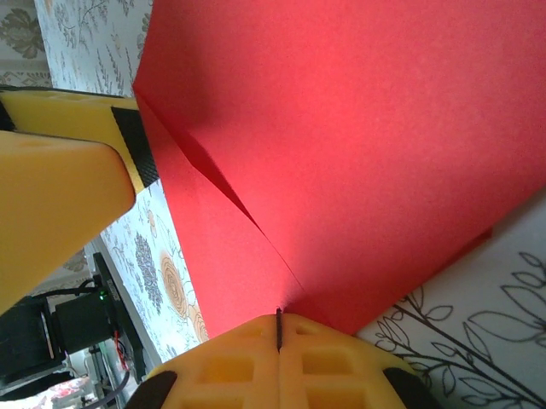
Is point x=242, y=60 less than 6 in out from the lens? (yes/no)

yes

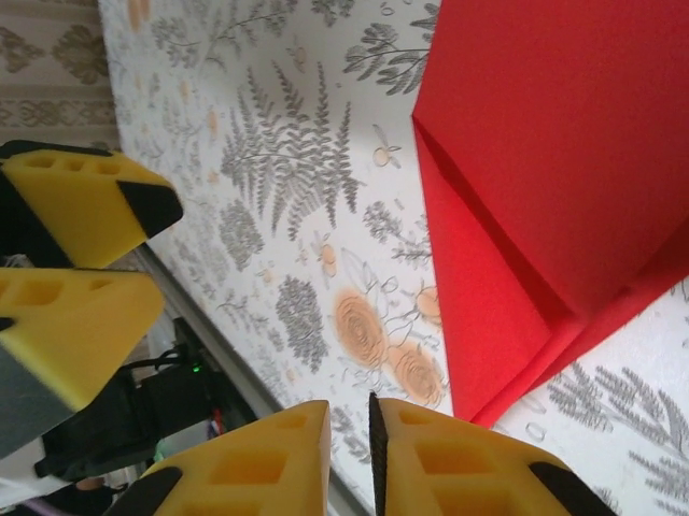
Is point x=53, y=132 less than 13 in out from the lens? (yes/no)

no

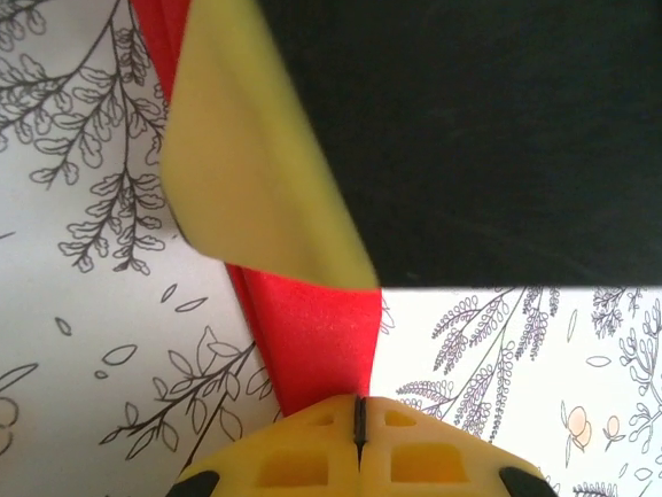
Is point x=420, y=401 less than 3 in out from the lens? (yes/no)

no

